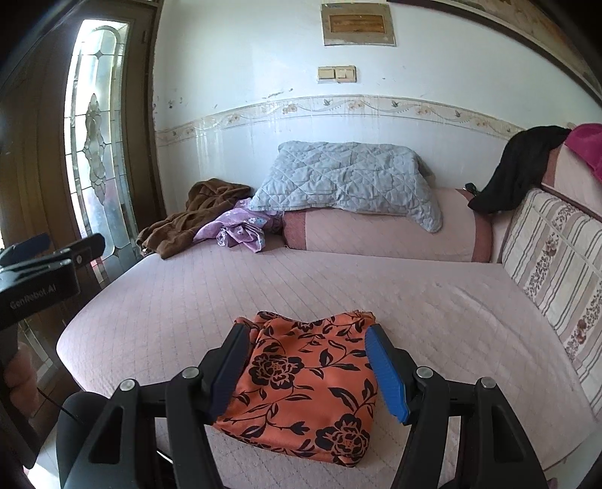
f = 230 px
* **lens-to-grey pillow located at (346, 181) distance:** 69.8 cm
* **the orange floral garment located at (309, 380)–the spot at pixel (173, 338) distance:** 31.7 cm
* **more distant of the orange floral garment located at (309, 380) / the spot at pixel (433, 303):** The spot at pixel (433, 303)
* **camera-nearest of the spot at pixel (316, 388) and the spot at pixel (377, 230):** The spot at pixel (316, 388)
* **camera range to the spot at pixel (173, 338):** 42.4 cm
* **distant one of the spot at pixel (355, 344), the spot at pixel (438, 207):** The spot at pixel (438, 207)
